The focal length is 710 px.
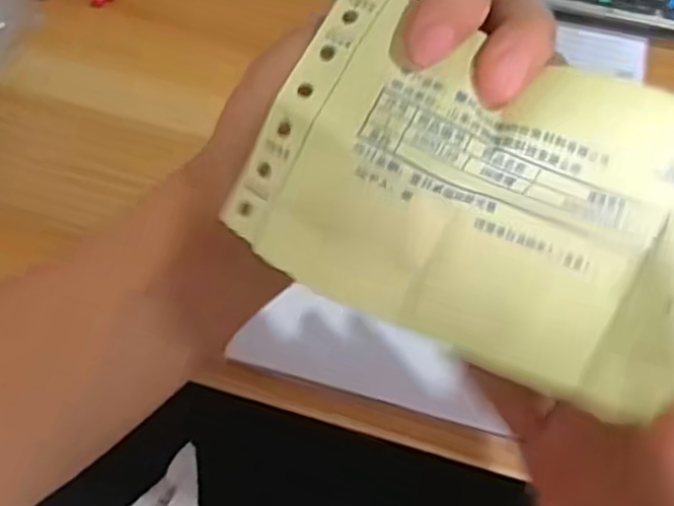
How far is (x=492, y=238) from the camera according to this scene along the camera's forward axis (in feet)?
0.662

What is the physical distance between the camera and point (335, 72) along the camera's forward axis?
193 millimetres

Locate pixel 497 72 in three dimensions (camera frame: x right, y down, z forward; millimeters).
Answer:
(43, -49, 186)

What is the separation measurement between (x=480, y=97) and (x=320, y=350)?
0.253 meters

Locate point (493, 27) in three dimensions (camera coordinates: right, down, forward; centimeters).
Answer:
(4.3, -6.2, 19.0)

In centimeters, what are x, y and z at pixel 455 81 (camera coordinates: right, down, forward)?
(3.2, -4.6, 18.7)

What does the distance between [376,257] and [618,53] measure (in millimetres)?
346

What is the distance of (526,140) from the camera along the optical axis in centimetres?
18.7

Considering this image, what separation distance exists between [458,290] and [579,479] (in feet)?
0.358

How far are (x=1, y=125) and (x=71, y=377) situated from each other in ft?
0.800

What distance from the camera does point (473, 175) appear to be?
0.618 feet

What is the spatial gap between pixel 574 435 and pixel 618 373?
0.206ft

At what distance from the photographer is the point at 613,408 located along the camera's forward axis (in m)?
0.222

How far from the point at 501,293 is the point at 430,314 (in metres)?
0.021

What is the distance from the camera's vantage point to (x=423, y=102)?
0.187 meters

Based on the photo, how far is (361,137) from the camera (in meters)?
0.190

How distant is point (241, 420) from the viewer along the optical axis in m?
0.530

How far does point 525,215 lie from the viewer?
200mm
